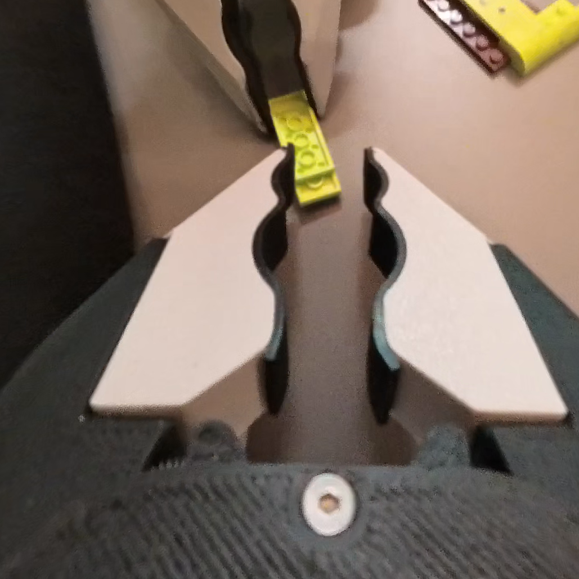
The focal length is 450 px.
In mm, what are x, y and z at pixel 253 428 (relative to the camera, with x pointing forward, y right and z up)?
(162, -10, -42)

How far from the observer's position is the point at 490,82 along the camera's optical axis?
0.515 feet

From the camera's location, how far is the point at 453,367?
2.79 inches

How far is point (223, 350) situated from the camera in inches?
3.00

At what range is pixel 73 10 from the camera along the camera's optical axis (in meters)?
0.186

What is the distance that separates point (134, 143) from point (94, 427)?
0.148 metres

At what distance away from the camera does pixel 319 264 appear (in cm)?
16.4

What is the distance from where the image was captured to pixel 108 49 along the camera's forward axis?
0.652 feet

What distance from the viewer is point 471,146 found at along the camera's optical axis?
0.513 feet

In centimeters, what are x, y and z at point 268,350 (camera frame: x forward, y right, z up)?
(7.6, -0.3, -0.8)

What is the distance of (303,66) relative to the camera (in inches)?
5.84

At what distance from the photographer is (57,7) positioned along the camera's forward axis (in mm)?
178

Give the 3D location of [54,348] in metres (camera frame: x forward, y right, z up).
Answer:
(0.079, -0.036, -0.008)

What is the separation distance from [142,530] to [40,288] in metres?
0.107
